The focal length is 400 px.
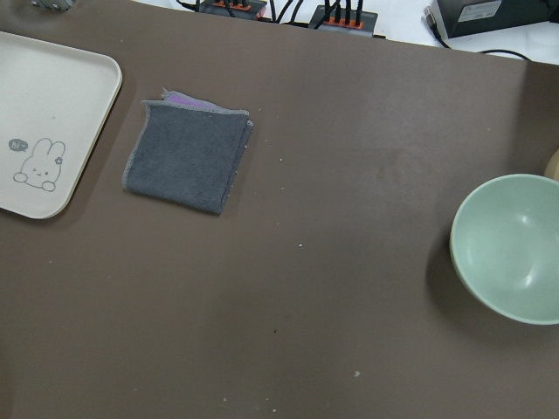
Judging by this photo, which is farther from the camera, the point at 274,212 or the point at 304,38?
the point at 304,38

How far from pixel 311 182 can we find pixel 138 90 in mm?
251

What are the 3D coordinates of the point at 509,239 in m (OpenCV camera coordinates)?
(0.226, 0.031, 0.398)

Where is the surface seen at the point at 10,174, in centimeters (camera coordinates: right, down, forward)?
(-33.3, -4.2, 49.6)

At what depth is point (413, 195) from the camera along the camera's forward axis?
17.05 inches

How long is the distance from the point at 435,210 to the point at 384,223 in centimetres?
5.4

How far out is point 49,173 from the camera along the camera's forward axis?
0.489m

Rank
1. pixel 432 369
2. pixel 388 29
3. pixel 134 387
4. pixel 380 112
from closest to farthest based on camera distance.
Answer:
pixel 432 369
pixel 134 387
pixel 380 112
pixel 388 29

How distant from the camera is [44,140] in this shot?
1.649 feet

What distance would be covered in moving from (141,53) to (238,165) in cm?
20.8

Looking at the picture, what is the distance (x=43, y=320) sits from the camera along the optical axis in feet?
1.454

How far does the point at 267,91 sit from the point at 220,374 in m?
0.322

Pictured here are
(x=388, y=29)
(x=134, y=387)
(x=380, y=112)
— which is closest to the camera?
(x=134, y=387)

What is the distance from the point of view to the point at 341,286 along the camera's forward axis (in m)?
0.416

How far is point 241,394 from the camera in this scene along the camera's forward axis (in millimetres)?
400

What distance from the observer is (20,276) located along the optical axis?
46.0cm

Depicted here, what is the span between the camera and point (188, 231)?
0.451m

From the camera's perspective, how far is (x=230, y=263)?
0.437 meters

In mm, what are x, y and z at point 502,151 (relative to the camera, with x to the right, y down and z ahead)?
(239, -61, 435)

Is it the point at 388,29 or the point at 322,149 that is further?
the point at 388,29

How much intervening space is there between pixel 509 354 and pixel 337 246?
0.626 feet

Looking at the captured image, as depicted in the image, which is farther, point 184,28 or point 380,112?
point 184,28

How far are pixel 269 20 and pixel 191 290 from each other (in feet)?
1.343
